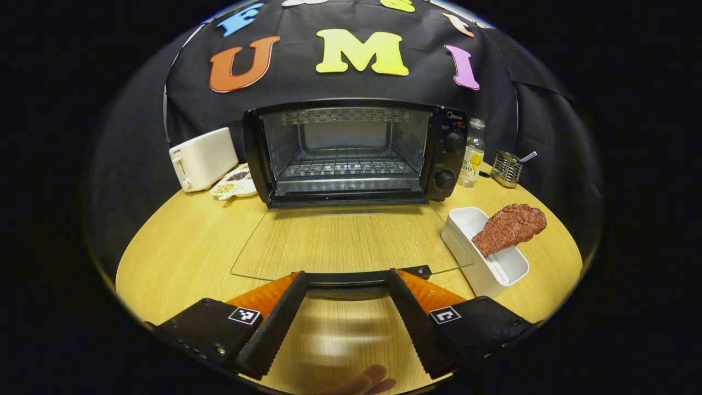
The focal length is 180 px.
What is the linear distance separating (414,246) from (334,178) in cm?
18.1

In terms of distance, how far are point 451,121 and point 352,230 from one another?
24.0 cm

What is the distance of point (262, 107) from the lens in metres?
0.188

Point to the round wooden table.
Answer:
[181,247]

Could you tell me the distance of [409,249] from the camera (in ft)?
0.720

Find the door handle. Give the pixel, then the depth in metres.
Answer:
(373, 278), 0.146 metres

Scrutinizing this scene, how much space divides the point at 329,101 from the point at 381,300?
27.7 centimetres

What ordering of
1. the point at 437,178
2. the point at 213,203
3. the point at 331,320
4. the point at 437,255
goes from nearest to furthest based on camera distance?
the point at 331,320, the point at 437,255, the point at 437,178, the point at 213,203

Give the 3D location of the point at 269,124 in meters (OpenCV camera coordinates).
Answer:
(-0.121, -0.133, 0.225)

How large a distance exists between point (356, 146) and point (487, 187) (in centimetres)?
38.5

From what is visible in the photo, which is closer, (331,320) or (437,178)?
(331,320)

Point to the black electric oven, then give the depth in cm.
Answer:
[351, 150], 44.5 cm

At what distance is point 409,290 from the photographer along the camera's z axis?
0.102 metres

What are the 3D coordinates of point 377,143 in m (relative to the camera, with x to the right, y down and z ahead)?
(0.076, -0.175, 0.445)

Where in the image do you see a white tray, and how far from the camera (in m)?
(466, 241), 0.173 m

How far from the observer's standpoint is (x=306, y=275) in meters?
0.146

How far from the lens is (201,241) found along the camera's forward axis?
220mm

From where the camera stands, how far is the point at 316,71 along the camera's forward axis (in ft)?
1.446

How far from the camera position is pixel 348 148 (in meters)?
0.448

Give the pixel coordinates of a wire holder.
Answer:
(505, 168)

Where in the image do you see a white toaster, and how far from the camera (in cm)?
[202, 158], 33.3 cm

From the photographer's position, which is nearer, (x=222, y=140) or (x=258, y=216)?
(x=258, y=216)

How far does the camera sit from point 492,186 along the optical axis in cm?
36.7
